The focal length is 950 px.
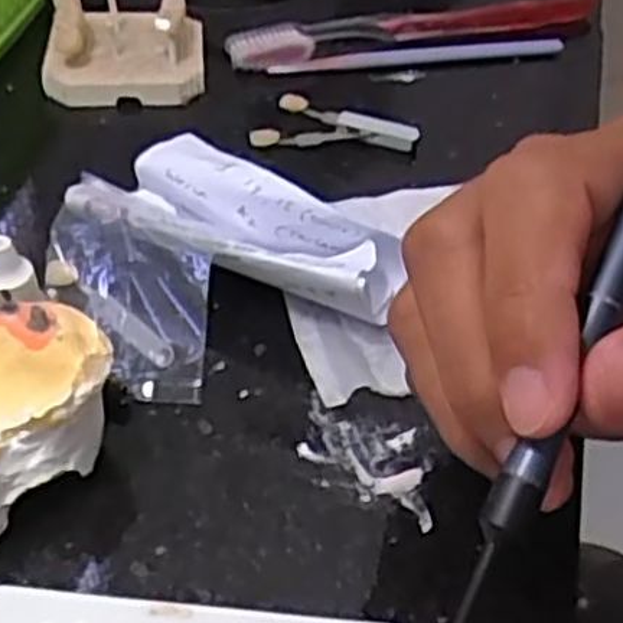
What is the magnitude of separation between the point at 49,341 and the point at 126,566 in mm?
59

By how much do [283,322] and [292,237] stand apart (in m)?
0.03

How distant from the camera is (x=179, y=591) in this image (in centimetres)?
23.3

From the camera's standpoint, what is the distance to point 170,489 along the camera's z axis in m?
0.25

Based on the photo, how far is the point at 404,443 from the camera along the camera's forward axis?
0.27 metres

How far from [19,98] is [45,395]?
22.1 centimetres

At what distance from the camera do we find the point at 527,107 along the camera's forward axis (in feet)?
1.35

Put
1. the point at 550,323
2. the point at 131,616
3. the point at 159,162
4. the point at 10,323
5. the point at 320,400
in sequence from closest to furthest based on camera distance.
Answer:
1. the point at 550,323
2. the point at 131,616
3. the point at 10,323
4. the point at 320,400
5. the point at 159,162

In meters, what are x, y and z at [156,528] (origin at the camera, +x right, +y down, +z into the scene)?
(-0.040, 0.056, 0.245)

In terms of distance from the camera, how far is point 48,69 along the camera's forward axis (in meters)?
0.39

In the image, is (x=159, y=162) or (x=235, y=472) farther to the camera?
(x=159, y=162)

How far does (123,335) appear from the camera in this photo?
0.29 meters

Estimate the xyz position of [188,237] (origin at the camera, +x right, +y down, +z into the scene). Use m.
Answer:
(-0.039, -0.023, 0.300)

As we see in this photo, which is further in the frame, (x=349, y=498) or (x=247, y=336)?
(x=247, y=336)

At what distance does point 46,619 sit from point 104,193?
0.15m

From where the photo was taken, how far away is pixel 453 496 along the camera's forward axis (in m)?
0.26

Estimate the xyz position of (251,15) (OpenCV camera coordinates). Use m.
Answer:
(-0.030, -0.149, 0.477)

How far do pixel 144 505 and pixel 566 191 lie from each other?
0.465 ft

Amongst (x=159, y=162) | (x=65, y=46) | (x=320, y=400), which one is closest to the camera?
(x=320, y=400)

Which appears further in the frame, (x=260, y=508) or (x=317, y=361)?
(x=317, y=361)

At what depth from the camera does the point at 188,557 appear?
239 mm

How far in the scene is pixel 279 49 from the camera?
1.385 ft
